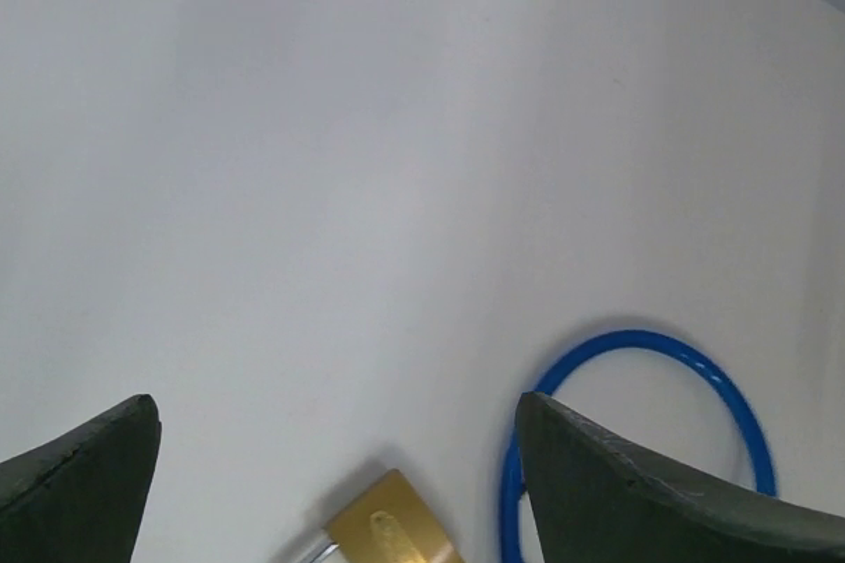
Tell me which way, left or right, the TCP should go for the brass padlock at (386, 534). right
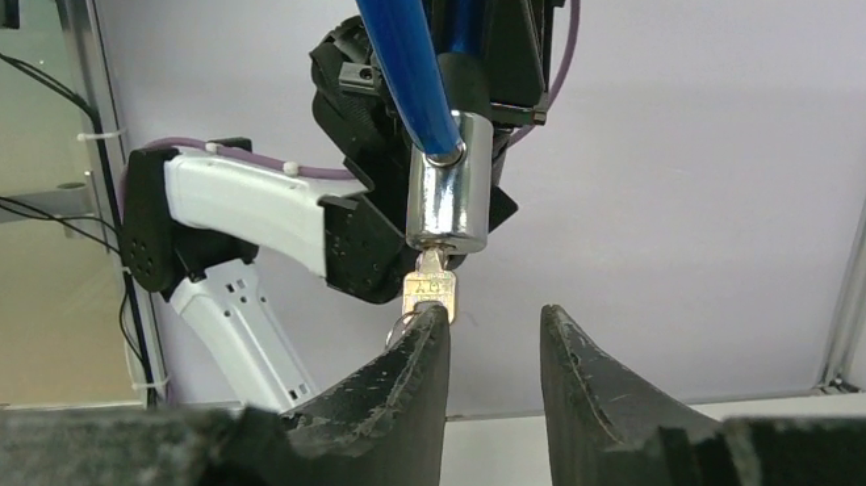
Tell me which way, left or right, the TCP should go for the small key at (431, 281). left
